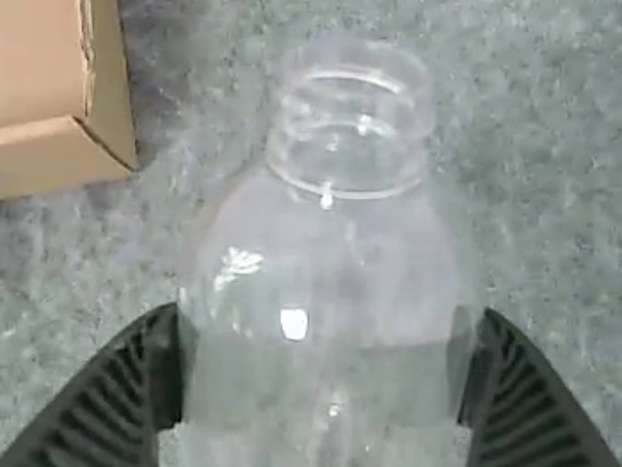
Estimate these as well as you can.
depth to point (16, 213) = 10.4 inches
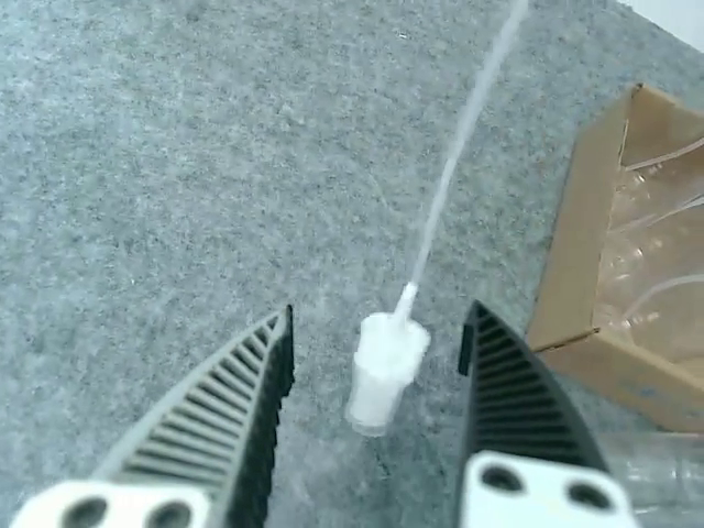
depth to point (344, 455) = 8.7 inches
